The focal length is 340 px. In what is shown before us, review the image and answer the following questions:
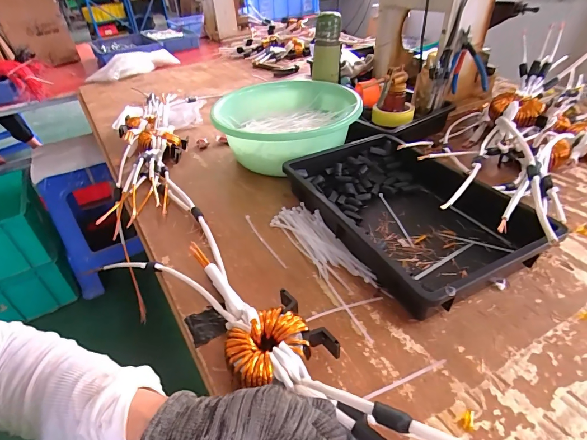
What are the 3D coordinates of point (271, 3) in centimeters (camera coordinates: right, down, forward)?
(-15.8, -148.4, 231.7)

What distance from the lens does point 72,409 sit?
0.247 meters

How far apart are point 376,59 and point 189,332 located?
0.948 m

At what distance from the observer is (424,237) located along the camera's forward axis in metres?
0.540

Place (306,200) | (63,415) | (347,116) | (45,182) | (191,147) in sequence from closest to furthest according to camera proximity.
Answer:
(63,415) → (306,200) → (347,116) → (191,147) → (45,182)

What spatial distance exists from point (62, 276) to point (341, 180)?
120.1 centimetres

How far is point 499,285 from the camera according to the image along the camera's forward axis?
1.523ft

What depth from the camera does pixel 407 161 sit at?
26.61 inches

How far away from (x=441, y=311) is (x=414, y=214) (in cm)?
21.5

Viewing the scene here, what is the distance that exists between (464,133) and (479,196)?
0.342 meters

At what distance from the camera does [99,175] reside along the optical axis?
120.9 cm

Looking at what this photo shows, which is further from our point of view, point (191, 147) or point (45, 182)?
point (45, 182)

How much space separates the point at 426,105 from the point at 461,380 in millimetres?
630

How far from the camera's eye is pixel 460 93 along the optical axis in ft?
3.144

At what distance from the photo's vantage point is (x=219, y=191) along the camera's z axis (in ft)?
2.225

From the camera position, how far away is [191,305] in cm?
44.7

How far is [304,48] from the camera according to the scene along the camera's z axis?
4.789 feet

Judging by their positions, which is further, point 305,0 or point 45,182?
point 305,0

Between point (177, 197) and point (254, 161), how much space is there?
16.9cm

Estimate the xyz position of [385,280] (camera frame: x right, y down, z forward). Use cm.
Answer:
(12.4, 8.2, 46.8)

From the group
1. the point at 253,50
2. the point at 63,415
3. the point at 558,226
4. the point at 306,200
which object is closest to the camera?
the point at 63,415

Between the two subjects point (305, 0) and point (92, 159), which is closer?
point (92, 159)

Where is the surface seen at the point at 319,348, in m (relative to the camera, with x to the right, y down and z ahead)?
(0.029, 0.148, 0.395)
